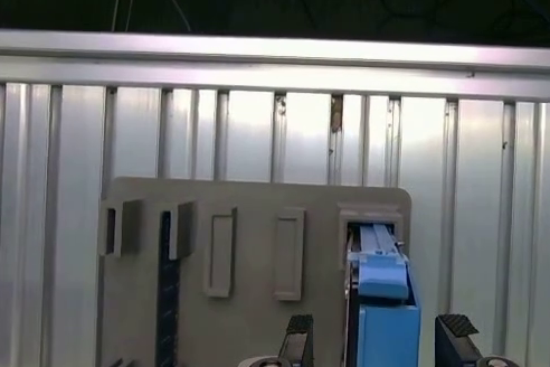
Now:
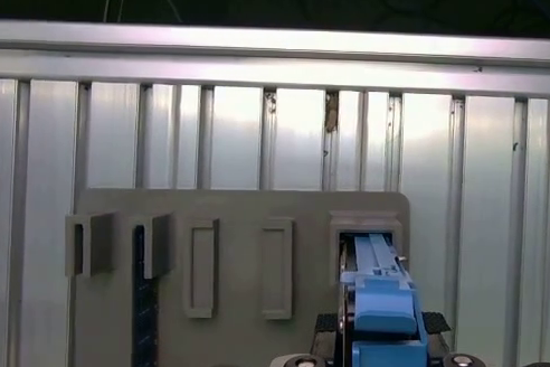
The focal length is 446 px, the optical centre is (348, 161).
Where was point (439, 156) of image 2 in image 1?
[435, 154]
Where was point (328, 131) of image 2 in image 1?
[333, 131]
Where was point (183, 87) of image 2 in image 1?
[201, 92]
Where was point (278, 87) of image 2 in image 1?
[288, 92]
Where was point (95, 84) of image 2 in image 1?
[121, 89]
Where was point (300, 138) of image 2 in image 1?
[307, 138]
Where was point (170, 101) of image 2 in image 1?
[189, 104]
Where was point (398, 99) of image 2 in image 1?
[397, 102]
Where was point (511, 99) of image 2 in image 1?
[500, 102]
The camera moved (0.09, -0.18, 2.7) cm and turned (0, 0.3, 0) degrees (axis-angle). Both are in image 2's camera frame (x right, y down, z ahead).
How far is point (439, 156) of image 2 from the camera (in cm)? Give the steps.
Match in image 1: (435, 154)
Lens distortion: small
Without the rotation = (435, 154) rotated by (0, -0.3, 0) degrees = (433, 154)
Disparity in x = 433 − 439 = -6 px, too small to triangulate
Depth ≈ 28.2 cm
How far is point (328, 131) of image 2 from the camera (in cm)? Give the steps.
Match in image 1: (333, 131)
Lens distortion: small
Without the rotation = (333, 131) rotated by (0, -0.3, 0) degrees = (331, 131)
Disparity in x = 331 − 328 = 3 px, too small to triangulate
Depth ≈ 28.5 cm
